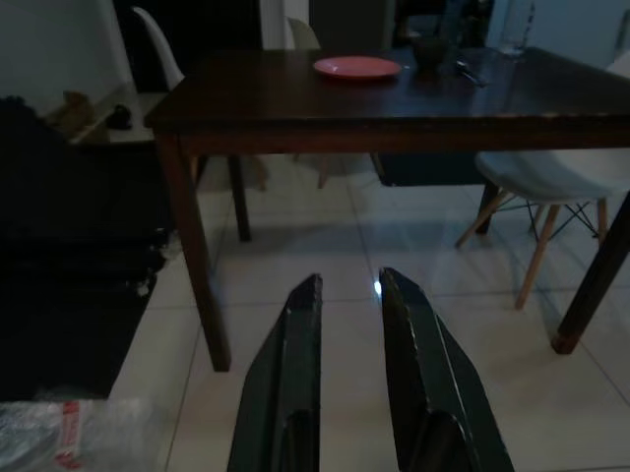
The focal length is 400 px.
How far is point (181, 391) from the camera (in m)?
0.940
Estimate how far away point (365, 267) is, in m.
1.327
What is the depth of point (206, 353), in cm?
102.9
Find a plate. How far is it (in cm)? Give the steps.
Position in the image: (348, 66)
Edges: (314, 67), (400, 67)
Span in pixels = 400 - 314 = 86 px
Actual span ≈ 20.3 cm
Distance from the camera = focal length · actual span / span in pixels = 400 · 20.3 / 86 = 94.4 cm
